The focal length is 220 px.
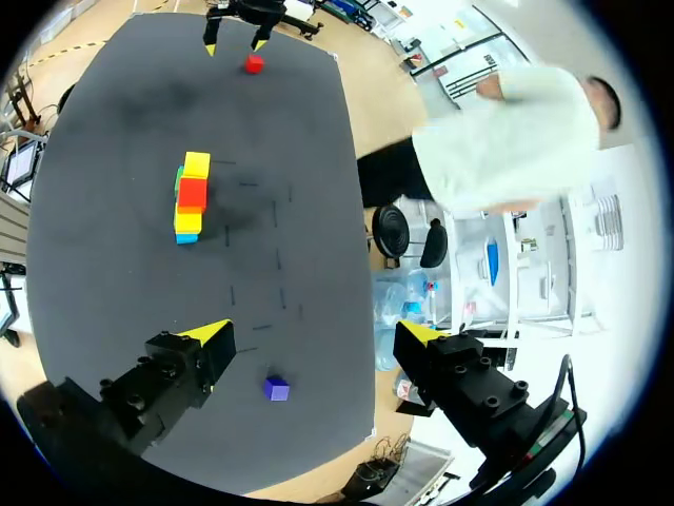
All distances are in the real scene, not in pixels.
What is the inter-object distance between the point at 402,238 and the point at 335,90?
94.2cm

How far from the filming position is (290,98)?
1.360 feet

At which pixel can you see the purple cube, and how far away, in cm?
(276, 388), 29.3 cm

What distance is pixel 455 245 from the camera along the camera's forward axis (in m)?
1.245

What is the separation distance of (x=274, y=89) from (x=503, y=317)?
1.928 m

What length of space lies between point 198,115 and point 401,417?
8.364ft

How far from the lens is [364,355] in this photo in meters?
0.448

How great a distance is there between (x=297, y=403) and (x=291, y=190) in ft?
1.311

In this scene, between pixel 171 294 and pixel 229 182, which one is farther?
pixel 229 182

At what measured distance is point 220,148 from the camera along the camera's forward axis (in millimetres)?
320

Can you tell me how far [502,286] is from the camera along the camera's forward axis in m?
1.232

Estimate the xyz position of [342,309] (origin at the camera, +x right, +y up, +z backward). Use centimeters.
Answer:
(4.1, -12.6, -42.8)

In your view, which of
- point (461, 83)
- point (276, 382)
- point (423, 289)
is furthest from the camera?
point (461, 83)

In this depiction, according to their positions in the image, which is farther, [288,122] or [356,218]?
[356,218]

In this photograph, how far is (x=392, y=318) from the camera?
1.101m

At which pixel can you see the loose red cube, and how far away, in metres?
[254, 63], 0.339 metres

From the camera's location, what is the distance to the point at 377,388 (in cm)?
144.7

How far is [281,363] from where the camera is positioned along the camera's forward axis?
338 millimetres

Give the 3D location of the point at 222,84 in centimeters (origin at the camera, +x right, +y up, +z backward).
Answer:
(-19.7, 31.9, -32.3)
